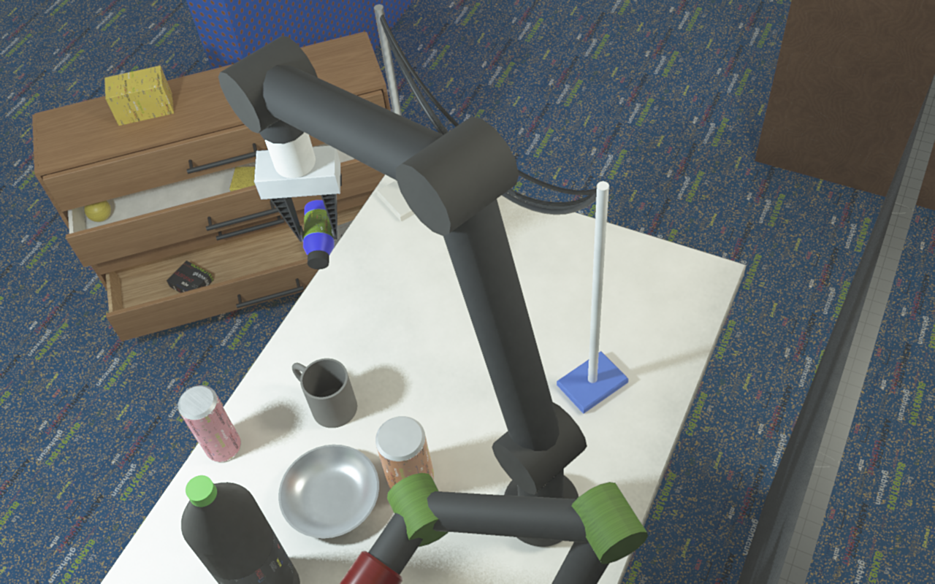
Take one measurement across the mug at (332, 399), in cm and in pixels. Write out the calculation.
Real size ~ 10.1 cm
Edges: (315, 361), (343, 424)
Size in the image = sqrt((343 - 315)**2 + (424 - 361)**2) = 69 px
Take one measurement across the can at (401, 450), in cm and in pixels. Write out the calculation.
Real size ~ 6.4 cm
Edges: (379, 456), (427, 445)
Size in the image = sqrt((427 - 379)**2 + (456 - 445)**2) = 49 px
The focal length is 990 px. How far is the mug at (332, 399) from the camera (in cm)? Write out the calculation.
Distance from the camera = focal length * real size / size in the image = 990 * 10.1 / 69 = 144.9 cm
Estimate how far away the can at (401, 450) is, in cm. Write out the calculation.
Distance from the camera = focal length * real size / size in the image = 990 * 6.4 / 49 = 129.3 cm
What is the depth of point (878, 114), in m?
2.395
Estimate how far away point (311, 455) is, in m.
1.400
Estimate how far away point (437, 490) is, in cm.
110.4
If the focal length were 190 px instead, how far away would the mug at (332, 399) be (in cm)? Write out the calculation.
Distance from the camera = focal length * real size / size in the image = 190 * 10.1 / 69 = 27.8 cm
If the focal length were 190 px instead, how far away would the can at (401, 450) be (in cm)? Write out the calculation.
Distance from the camera = focal length * real size / size in the image = 190 * 6.4 / 49 = 24.8 cm
